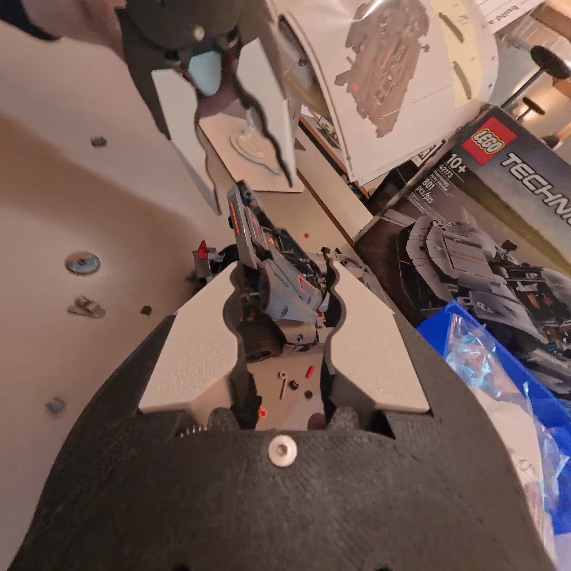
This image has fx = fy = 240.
Q: Estimate the camera's range to the spot at pixel [433, 91]. Measure in centimetres. Number only.
A: 28.7
Q: Estimate the camera's range to the spot at pixel [48, 55]. Measure in centimetres. Number only.
A: 34.7
Q: Estimate the camera's range to the spot at pixel [169, 271]. Measure in centimetres. Number only.
A: 25.5
Q: Estimate the camera's range to the spot at pixel [365, 74]. Measure in centimetres. Number only.
A: 27.6
Q: Estimate the camera's range to the spot at pixel [14, 175]. Measure in centimetres. Number only.
A: 23.2
Q: Estimate the camera's range to the spot at pixel [149, 93]. Measure in centimetres. Number only.
A: 16.7
Q: how far away is the spot at pixel [560, 440] from the camera in this shot
Measure in centimetres. Number only.
A: 28.5
